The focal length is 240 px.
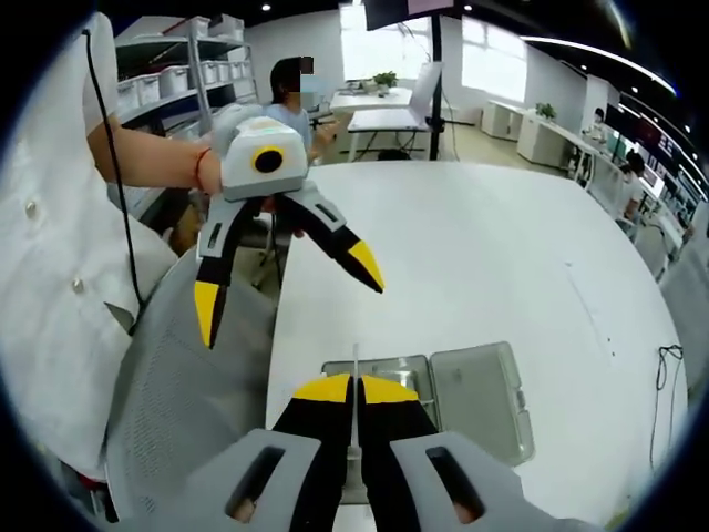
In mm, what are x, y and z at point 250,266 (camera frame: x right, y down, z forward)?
(-618, -27, 1296)

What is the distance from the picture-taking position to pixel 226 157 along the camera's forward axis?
148mm

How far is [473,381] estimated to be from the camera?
0.738 ft

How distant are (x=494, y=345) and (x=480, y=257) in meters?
0.19

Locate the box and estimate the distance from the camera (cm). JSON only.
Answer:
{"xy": [381, 370], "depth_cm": 25.3}

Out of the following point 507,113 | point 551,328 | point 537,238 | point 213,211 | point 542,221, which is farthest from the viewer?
point 507,113

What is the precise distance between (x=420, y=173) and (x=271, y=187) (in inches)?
21.37

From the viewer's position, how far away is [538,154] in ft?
7.95

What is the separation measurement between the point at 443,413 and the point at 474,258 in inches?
11.01

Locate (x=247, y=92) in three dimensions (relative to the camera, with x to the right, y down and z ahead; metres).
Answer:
(-1.512, -2.513, 2.323)

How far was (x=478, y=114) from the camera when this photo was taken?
3.53 meters

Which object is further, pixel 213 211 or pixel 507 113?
pixel 507 113

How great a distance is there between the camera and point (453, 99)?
3413 mm

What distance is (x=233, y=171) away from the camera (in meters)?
0.15

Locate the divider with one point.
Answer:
(355, 361)

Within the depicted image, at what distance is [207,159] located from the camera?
218mm

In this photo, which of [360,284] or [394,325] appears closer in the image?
[394,325]

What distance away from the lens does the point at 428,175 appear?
0.61 meters

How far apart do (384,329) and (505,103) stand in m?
5.50
